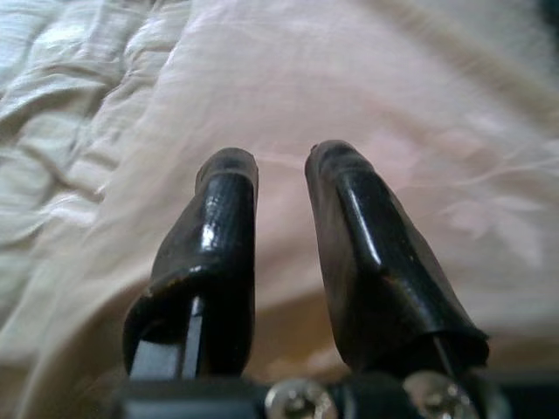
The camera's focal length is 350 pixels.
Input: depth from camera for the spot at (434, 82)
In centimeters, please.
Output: Somewhere near 25.3 centimeters.
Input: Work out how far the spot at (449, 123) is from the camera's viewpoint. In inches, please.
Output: Its depth is about 9.1 inches.
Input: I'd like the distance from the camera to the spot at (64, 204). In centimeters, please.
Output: 34.9 centimeters.
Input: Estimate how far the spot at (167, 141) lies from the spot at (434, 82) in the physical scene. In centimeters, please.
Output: Straight line: 19.2 centimeters.
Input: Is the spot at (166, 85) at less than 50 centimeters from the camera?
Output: Yes.
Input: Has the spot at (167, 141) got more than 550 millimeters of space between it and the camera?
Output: No.
